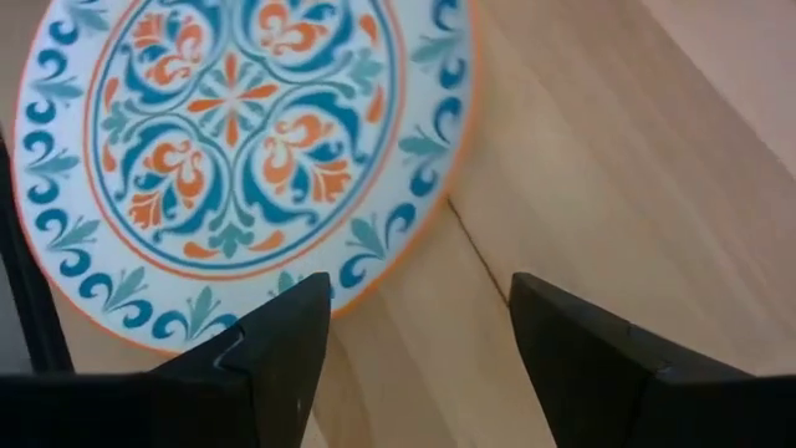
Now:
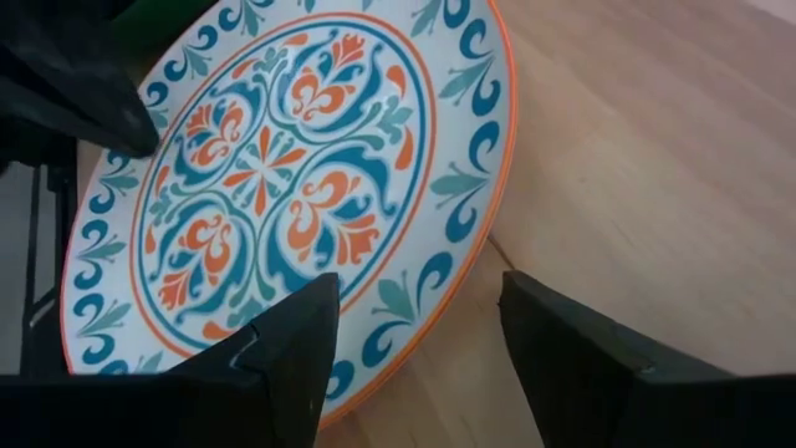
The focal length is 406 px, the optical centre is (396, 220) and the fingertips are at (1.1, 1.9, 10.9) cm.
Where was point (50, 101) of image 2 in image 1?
out of view
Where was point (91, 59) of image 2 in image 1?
out of view
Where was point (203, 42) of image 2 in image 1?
out of view
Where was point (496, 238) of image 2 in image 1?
[453, 201]
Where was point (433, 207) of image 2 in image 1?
[400, 162]
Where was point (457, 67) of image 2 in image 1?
[427, 34]
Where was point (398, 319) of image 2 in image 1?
[370, 252]
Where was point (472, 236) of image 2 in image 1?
[434, 195]
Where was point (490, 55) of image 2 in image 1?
[458, 33]
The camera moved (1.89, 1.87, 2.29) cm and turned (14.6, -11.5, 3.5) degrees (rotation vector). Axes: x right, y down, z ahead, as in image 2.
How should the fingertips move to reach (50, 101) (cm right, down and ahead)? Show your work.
Match in image 1: out of view, so can't triangulate
Estimated depth ≈ 16.0 cm
Right of the camera ≈ -13.8 cm
Down from the camera ≈ -4.7 cm
Offset = (right, down, depth) - fingertips = (-13.8, -4.7, 16.0) - (1.1, 1.9, 10.9) = (-14.9, -6.6, 5.1) cm
Between the fingers? no
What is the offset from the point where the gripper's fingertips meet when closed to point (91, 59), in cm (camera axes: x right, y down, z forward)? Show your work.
Match in image 1: out of view, so can't triangulate
Estimated depth ≈ 16.5 cm
Right of the camera ≈ -12.6 cm
Down from the camera ≈ -6.6 cm
Offset = (right, down, depth) - fingertips = (-12.6, -6.6, 16.5) - (1.1, 1.9, 10.9) = (-13.7, -8.5, 5.6) cm
Between the fingers? no
